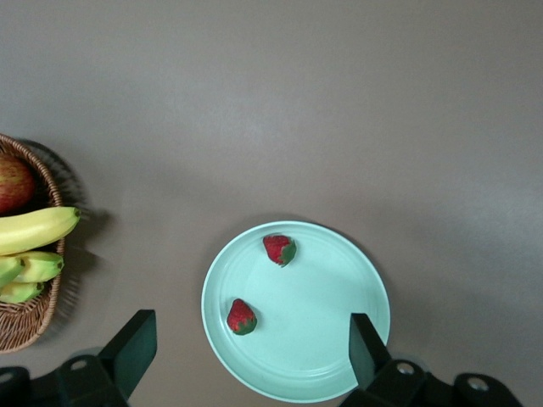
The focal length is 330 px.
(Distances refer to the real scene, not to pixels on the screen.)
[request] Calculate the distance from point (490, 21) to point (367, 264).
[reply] Approximately 25 cm.
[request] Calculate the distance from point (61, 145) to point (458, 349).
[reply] Approximately 51 cm.
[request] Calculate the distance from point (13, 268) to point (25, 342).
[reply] Approximately 13 cm.
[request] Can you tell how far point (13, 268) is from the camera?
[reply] Maybe 34 cm.
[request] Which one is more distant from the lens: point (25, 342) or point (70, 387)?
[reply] Point (25, 342) sits farther back.
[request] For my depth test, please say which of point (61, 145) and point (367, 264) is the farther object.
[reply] The more distant is point (61, 145).
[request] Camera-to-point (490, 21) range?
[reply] Its depth is about 30 cm.
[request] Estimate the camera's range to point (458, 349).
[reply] I'd say 34 cm.
